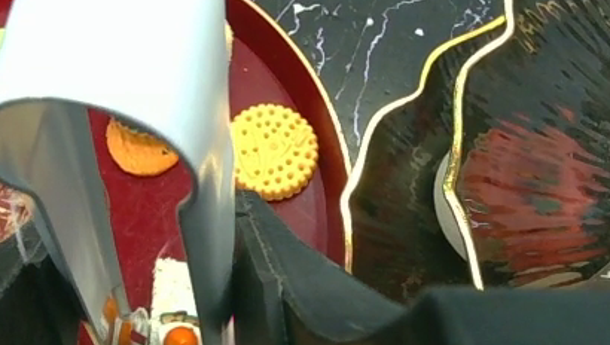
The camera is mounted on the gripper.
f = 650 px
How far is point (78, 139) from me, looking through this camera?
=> 11.1 cm.
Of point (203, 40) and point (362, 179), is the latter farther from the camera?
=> Yep.
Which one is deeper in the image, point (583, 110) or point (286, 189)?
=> Point (286, 189).
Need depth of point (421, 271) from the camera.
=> 29.6 cm.
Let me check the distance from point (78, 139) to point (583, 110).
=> 15.5 cm.
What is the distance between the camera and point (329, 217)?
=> 31.0 cm.
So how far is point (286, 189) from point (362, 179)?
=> 3.7 cm.
